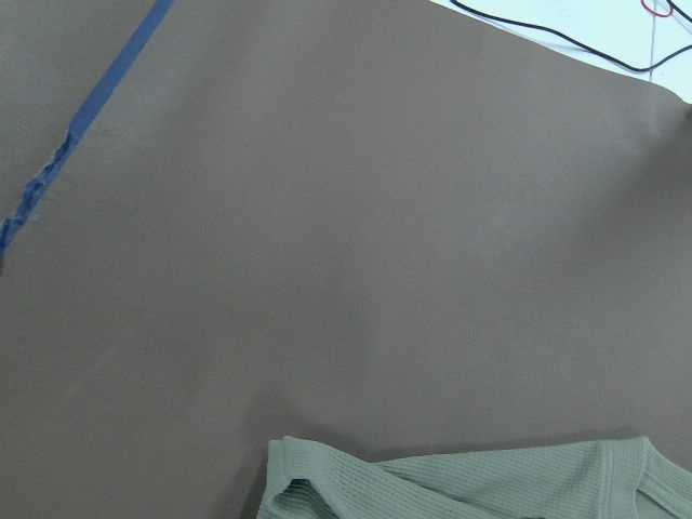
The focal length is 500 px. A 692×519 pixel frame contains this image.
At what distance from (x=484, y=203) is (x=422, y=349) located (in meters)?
0.10

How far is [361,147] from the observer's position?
0.30m

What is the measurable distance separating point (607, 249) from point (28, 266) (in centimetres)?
31.9

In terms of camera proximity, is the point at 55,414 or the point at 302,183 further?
the point at 302,183

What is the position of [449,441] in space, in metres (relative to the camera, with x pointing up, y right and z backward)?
(-0.088, 0.050, -0.247)

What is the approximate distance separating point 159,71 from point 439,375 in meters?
0.24

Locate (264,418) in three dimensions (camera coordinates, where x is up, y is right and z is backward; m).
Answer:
(-0.073, -0.038, -0.235)

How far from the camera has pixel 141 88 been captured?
11.42 inches

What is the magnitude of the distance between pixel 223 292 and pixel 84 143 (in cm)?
11.3

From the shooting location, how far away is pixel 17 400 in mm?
219

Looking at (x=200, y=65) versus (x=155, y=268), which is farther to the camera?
(x=200, y=65)

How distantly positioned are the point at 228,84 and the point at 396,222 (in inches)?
5.13

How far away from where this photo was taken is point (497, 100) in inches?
13.27

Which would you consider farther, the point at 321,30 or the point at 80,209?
the point at 321,30

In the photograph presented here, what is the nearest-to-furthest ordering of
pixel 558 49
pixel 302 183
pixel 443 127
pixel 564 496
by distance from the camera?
pixel 564 496
pixel 302 183
pixel 443 127
pixel 558 49

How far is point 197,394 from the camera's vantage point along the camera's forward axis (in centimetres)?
23.4

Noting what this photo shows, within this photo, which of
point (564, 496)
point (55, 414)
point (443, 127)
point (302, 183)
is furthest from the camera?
point (443, 127)

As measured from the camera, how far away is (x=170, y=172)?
0.897 ft

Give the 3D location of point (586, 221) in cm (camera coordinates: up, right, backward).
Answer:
(2.6, 14.9, -31.3)

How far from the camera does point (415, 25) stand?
34.9cm

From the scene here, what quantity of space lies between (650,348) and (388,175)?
180mm

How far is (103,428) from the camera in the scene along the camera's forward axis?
0.726 ft

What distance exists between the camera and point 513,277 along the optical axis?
0.946 ft
